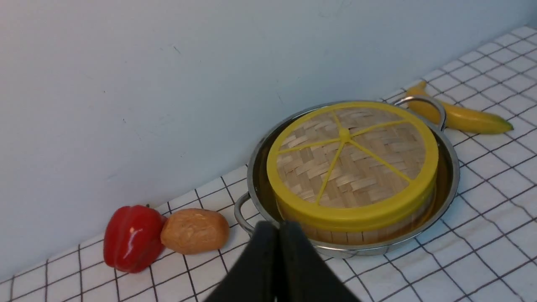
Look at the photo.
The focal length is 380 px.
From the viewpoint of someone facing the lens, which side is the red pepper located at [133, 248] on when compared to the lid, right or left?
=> right
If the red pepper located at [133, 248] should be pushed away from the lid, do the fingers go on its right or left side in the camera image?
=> right
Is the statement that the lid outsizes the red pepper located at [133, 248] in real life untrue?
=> no
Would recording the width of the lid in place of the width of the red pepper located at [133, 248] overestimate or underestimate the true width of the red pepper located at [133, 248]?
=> overestimate
